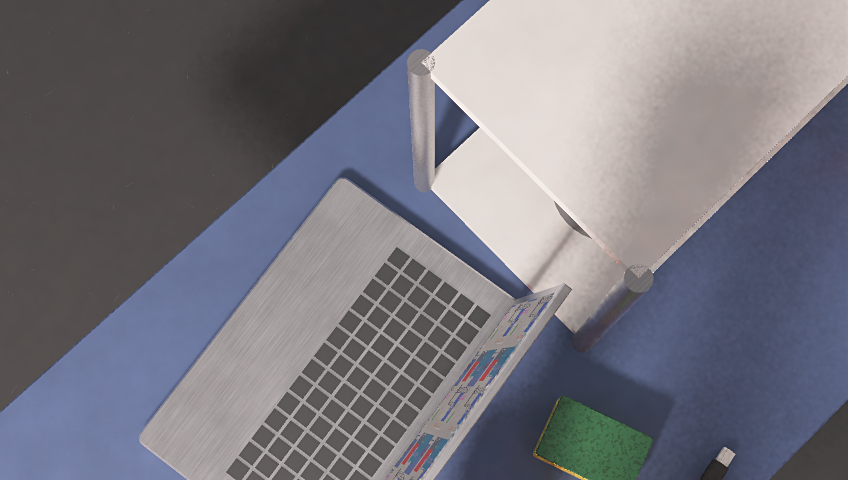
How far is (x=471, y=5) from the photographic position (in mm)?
1250

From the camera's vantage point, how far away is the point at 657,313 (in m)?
1.182

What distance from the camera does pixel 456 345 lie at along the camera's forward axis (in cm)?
116.4

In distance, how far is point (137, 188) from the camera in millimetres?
1868

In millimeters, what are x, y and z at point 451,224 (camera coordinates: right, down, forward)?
(27, -15, 1202)

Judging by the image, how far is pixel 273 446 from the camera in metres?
1.146

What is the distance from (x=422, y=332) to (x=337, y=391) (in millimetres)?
97

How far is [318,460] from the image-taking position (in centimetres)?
114.3

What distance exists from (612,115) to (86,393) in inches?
23.09

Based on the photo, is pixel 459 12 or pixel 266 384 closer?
pixel 266 384

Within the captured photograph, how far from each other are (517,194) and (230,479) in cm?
38.0

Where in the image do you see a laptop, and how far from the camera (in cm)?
(349,357), 116.4 cm

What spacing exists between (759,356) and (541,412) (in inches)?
8.41

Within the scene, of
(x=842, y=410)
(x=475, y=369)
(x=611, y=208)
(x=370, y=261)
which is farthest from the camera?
(x=842, y=410)

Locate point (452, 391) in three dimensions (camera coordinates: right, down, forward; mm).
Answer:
(26, 138, 1131)

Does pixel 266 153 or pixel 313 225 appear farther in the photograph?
pixel 266 153

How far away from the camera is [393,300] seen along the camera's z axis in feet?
3.851

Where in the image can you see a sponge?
(591, 443)

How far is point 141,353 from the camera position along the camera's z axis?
117.8 cm
